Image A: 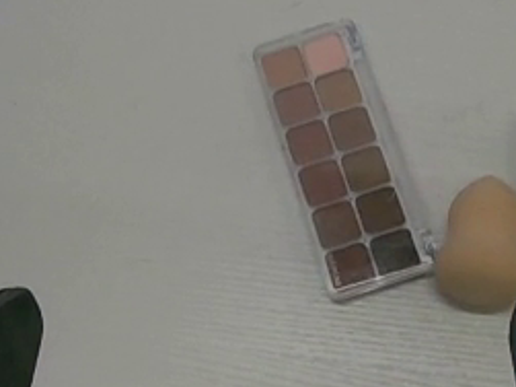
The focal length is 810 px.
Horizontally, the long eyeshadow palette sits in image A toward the right.
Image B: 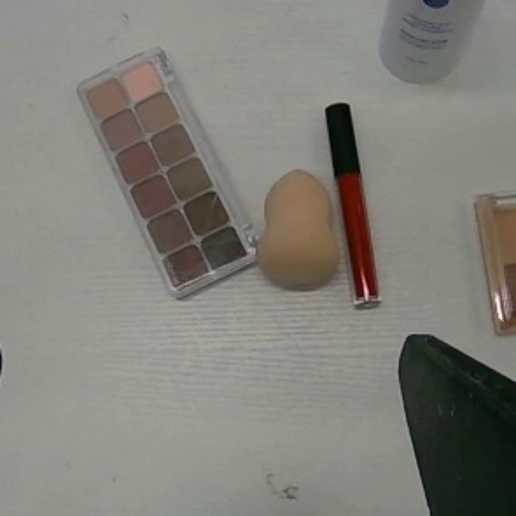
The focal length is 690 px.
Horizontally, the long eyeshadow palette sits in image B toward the left.
